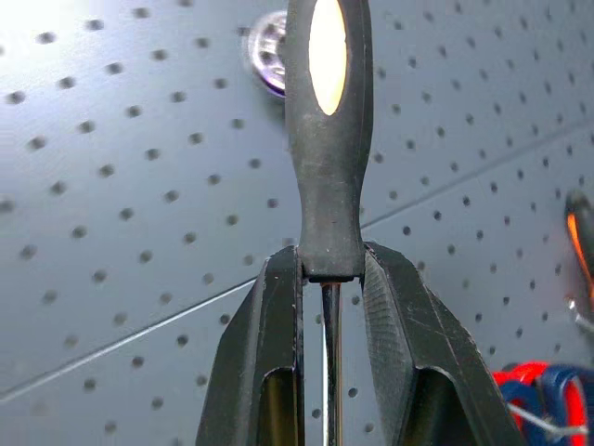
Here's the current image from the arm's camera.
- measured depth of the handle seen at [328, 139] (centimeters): 9.4
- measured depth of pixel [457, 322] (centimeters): 6.9
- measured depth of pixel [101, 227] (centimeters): 19.0
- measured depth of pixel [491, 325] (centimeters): 24.7
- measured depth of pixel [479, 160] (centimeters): 24.8
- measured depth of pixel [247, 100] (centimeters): 20.9
